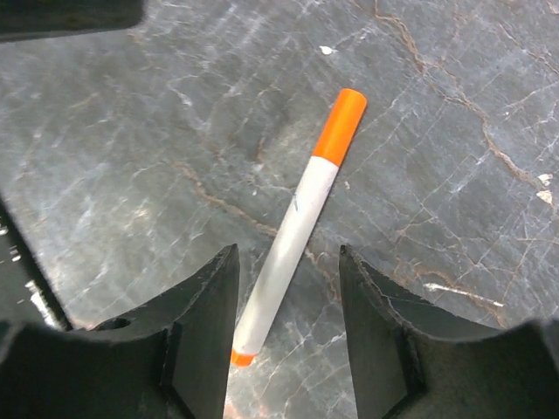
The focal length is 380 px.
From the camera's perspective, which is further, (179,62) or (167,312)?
(179,62)

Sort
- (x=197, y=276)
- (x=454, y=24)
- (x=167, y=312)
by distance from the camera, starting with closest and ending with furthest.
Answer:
(x=167, y=312)
(x=197, y=276)
(x=454, y=24)

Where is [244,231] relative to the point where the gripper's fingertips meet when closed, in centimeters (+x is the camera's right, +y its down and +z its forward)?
(-1.9, -0.8, 1.6)

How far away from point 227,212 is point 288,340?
6.2 centimetres

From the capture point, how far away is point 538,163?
15.3cm

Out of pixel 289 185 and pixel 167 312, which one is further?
pixel 289 185

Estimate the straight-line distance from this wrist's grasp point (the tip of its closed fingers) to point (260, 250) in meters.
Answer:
0.020

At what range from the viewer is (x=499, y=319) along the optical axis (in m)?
0.155

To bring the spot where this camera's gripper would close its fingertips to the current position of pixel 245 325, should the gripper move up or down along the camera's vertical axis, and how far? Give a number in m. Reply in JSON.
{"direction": "down", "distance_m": 0.033}

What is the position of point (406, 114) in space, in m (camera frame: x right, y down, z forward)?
(0.054, -0.040, 0.158)

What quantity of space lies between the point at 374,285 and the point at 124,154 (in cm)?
12.7

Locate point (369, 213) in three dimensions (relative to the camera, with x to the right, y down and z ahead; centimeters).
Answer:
(3.8, 0.2, 16.0)

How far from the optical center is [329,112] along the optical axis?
0.162 m

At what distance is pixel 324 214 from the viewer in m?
0.162

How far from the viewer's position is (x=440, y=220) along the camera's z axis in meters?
0.157

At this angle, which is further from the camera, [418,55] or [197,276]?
[418,55]

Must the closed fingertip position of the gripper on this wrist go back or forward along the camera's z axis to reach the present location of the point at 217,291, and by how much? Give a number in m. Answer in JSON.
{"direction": "back", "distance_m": 0.048}

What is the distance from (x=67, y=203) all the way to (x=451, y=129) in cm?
17.2

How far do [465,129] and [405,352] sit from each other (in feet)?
0.405

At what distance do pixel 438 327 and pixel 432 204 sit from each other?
0.319 ft

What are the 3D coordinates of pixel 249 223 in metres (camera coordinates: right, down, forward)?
(-0.013, 0.006, 0.165)

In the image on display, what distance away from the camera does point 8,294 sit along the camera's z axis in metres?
0.176

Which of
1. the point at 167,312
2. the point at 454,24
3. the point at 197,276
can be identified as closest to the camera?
the point at 167,312

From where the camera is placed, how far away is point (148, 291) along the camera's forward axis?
6.71 inches

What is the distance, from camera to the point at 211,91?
0.167 metres

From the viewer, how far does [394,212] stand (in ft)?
0.521

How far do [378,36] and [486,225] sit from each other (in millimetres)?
93
